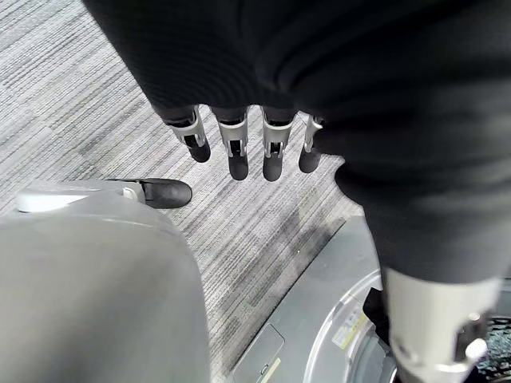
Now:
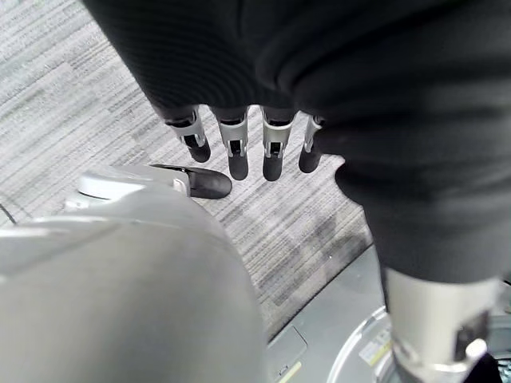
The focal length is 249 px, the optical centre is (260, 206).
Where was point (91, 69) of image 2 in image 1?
[26, 86]
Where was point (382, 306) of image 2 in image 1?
[349, 291]
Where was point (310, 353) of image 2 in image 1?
[288, 347]
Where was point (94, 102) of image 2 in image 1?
[33, 121]
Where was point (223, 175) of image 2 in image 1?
[181, 182]
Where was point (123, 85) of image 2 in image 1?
[63, 101]
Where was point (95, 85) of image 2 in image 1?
[32, 103]
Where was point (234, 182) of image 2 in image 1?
[195, 188]
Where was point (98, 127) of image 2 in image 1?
[40, 146]
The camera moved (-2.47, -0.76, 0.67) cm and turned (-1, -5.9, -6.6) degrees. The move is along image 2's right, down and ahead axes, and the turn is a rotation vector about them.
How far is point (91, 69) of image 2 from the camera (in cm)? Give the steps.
Match in image 1: (26, 86)
Lens distortion: small
Without the rotation = (26, 86) rotated by (1, 5.9, 6.6) degrees = (82, 68)
Parallax in x = 82 - 91 = -9 px, too small to triangulate
Depth ≈ 49.5 cm
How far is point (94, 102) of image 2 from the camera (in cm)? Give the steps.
Match in image 1: (33, 121)
Lens distortion: small
Without the rotation = (33, 121) rotated by (1, 5.9, 6.6) degrees = (85, 101)
Parallax in x = 85 - 94 = -9 px, too small to triangulate
Depth ≈ 50.3 cm
